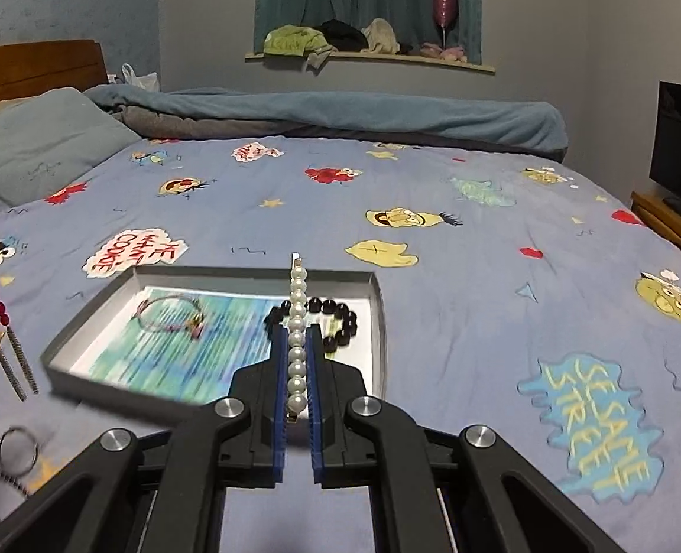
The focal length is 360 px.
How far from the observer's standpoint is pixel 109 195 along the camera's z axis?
0.682m

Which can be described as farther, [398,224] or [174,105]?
[174,105]

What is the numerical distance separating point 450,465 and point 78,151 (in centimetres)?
117.8

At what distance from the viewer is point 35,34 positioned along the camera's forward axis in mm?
905

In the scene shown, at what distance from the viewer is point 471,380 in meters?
0.293

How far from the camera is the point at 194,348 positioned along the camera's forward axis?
1.067ft

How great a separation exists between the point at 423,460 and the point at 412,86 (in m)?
2.384

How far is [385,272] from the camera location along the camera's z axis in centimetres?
44.7

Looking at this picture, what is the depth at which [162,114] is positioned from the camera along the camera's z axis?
113.3 centimetres

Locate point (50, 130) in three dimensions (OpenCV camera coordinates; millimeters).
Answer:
(-888, -443, 792)

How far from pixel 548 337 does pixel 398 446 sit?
0.335 m

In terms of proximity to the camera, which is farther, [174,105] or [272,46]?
[272,46]

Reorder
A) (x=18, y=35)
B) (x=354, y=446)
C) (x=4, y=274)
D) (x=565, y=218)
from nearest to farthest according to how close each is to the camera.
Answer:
(x=354, y=446) < (x=4, y=274) < (x=565, y=218) < (x=18, y=35)

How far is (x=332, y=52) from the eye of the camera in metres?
1.955

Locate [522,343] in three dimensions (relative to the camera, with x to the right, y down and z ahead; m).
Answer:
(0.183, 0.069, 0.328)

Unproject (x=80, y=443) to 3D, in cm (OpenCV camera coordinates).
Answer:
(-19.7, 13.9, 21.0)

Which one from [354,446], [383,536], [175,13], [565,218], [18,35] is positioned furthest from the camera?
[175,13]

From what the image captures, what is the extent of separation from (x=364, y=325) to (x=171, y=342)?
0.193 m

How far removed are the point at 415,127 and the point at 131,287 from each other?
39.42 inches

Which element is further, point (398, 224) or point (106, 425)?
point (398, 224)

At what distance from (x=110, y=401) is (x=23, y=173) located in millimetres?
806

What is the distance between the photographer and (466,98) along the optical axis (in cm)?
205.4

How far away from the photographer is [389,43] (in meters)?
2.049
